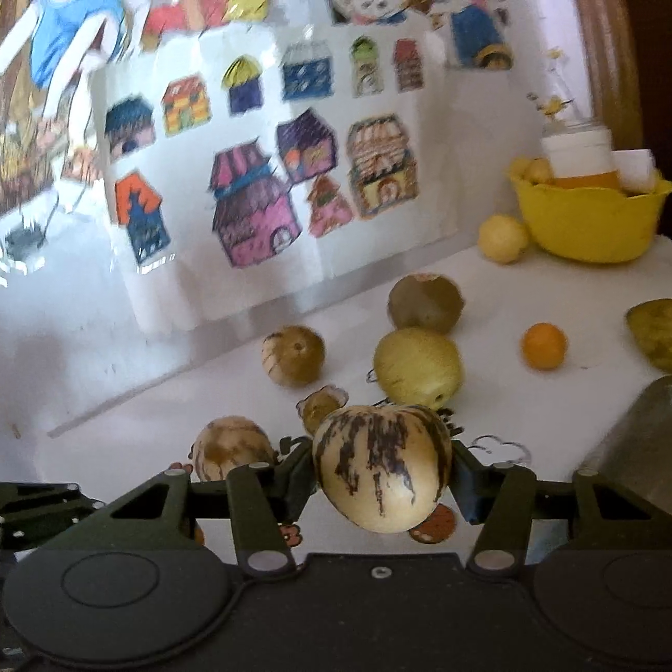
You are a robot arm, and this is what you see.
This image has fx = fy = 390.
The real width of the striped cream melon @ (381, 463) is roughly 4.3 cm.
Of the two, the striped cream melon @ (381, 463) and the orange @ (542, 344), the one nearest the camera is the striped cream melon.
The striped cream melon @ (381, 463) lies at a distance from the orange @ (542, 344) of about 19.0 cm.
